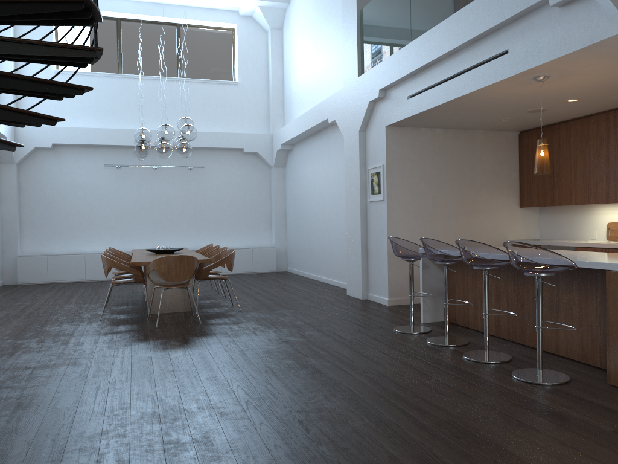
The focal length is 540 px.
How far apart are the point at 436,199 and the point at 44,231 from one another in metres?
8.64

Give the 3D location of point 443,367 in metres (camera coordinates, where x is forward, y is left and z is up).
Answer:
(4.31, -1.08, -1.09)

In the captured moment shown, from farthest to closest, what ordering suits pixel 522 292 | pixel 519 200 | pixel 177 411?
pixel 519 200
pixel 522 292
pixel 177 411

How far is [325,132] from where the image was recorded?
10327 mm

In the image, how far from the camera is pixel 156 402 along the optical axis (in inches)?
141

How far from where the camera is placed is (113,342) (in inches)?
215

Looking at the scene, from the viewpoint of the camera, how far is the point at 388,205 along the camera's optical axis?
24.5ft

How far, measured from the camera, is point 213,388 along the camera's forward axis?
385 cm

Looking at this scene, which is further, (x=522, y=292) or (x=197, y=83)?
(x=197, y=83)

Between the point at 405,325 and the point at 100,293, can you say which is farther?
the point at 100,293

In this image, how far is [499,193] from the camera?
26.4 ft

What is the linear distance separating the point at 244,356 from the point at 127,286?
6438 millimetres

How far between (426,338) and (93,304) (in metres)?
5.25

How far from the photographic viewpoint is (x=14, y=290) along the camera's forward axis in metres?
10.1

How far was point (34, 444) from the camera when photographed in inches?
115

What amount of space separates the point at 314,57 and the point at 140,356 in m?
7.76

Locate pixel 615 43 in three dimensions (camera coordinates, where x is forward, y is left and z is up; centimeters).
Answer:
(409, -234, 144)

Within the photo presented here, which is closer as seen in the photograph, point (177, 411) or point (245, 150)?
point (177, 411)

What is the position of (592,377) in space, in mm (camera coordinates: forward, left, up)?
(3934, -2083, -1071)

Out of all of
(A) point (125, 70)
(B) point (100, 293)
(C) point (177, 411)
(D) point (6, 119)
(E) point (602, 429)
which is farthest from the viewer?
(A) point (125, 70)

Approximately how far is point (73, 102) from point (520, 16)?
33.1 feet

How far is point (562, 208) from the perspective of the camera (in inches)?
308

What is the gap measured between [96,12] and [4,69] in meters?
9.36
